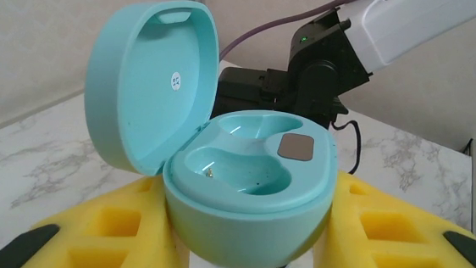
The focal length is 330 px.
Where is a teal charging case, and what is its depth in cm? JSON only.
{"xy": [249, 202], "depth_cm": 6.6}
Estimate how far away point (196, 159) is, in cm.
8.4
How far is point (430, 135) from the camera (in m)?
0.744
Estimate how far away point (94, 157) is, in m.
0.522
